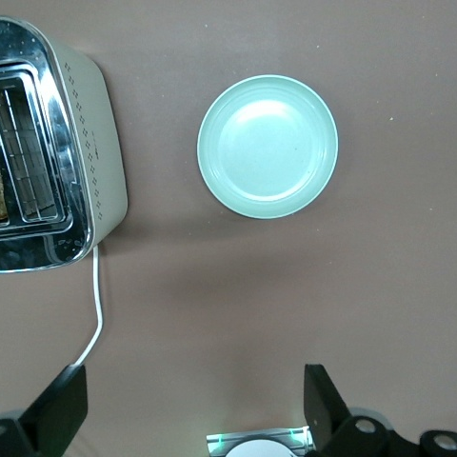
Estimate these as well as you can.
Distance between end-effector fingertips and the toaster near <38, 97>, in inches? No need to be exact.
about 12 inches
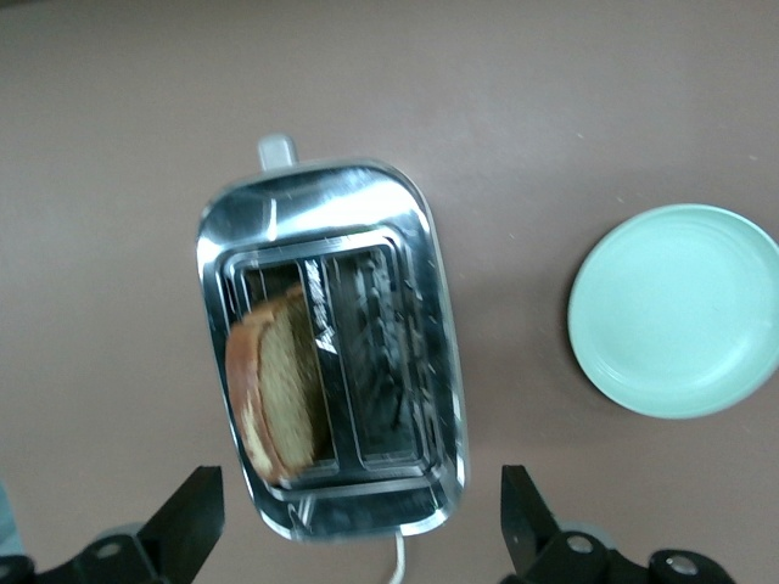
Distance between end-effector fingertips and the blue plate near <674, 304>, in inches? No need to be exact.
about 16 inches
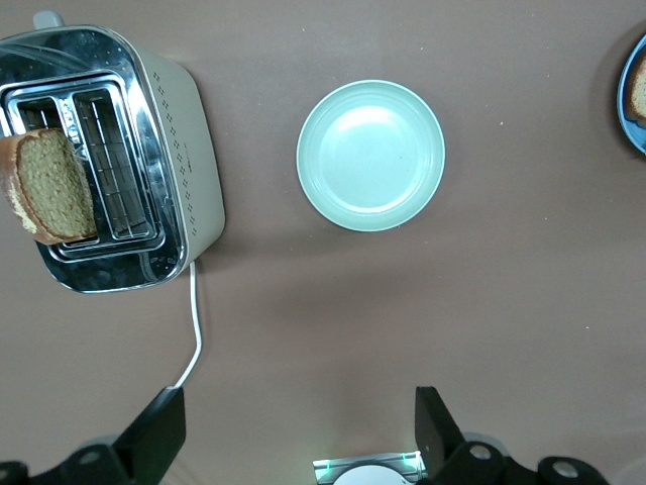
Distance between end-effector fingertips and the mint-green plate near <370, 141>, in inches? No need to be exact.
about 17 inches
